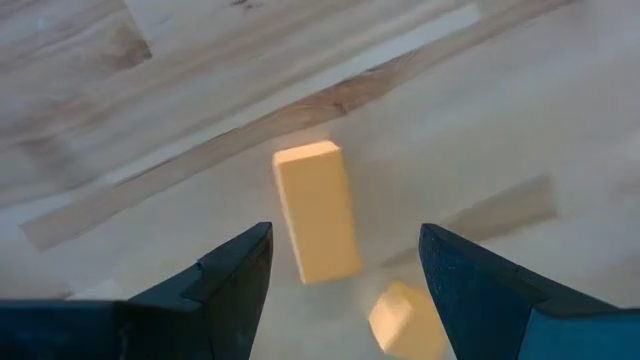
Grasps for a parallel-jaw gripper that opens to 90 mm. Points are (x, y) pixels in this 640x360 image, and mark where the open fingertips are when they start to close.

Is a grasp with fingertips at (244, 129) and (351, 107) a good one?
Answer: No

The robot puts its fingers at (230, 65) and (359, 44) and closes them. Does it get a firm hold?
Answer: No

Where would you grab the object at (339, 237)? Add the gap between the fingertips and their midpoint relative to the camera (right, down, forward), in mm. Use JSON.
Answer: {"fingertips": [[264, 215], [364, 194]], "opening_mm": 52, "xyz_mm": [-4, 11, 165]}

